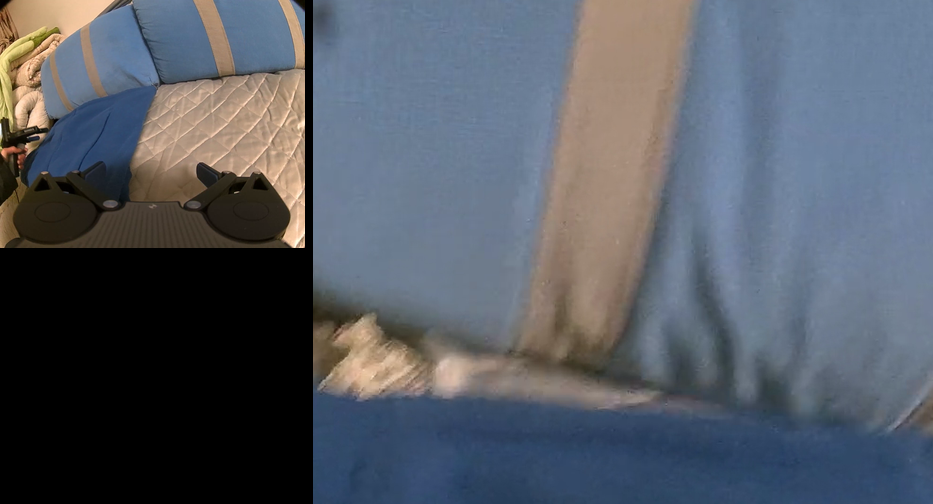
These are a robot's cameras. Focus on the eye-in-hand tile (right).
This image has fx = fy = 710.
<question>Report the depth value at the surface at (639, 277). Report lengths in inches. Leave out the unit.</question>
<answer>11.2</answer>
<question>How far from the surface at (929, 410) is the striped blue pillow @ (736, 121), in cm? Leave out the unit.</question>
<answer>16.8</answer>
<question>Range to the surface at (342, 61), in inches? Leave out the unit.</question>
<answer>10.0</answer>
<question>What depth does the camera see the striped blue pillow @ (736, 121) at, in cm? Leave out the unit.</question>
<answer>27.3</answer>
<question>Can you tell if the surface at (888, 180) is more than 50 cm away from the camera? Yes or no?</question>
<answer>no</answer>
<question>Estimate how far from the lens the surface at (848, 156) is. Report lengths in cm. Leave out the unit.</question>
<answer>27.8</answer>
